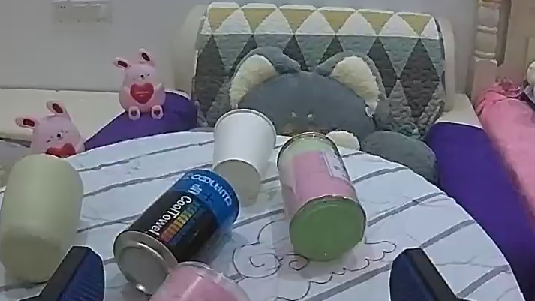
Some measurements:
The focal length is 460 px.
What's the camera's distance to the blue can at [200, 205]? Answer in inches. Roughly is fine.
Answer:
15 inches, roughly.
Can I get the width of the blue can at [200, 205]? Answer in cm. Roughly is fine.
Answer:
Close to 5 centimetres.
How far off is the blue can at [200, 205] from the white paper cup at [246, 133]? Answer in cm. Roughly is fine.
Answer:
My estimate is 14 centimetres.
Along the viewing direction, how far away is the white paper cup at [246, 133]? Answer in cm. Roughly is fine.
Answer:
Roughly 50 centimetres from the viewpoint.
